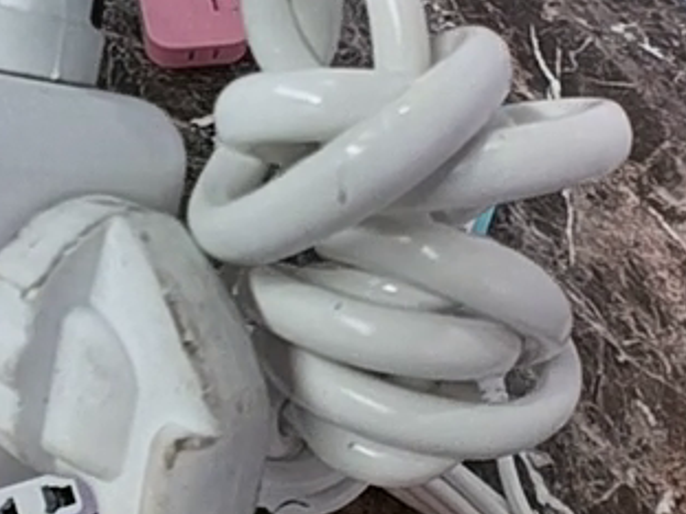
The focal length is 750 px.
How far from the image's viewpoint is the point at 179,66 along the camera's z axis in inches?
14.94

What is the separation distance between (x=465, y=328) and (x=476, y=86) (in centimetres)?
2.9

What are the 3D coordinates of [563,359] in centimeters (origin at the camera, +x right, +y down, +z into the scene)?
(3.1, 1.4, 10.1)

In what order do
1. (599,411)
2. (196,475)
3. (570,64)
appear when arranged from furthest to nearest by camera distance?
1. (570,64)
2. (599,411)
3. (196,475)

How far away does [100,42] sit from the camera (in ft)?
0.308

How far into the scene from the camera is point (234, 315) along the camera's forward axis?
0.086 metres

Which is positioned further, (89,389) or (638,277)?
(638,277)

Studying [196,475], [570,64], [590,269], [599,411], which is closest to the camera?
[196,475]

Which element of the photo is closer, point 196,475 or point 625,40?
point 196,475

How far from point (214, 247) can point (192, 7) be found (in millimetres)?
331

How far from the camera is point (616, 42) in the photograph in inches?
19.00

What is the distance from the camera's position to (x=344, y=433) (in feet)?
0.318

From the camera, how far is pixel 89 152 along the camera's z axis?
3.35 inches

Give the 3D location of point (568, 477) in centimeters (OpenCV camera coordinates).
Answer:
(10.6, 10.1, 33.0)

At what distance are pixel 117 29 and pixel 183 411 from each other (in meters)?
0.352

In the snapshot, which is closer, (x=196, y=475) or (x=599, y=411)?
(x=196, y=475)

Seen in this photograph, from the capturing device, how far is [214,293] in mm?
85

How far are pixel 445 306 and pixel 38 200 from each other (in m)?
0.049

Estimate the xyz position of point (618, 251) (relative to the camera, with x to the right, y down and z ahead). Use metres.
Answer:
(0.152, 0.000, 0.398)

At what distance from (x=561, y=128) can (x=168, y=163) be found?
5.0cm

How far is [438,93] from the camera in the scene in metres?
0.077

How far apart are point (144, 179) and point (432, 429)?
48 millimetres

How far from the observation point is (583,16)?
0.486 metres
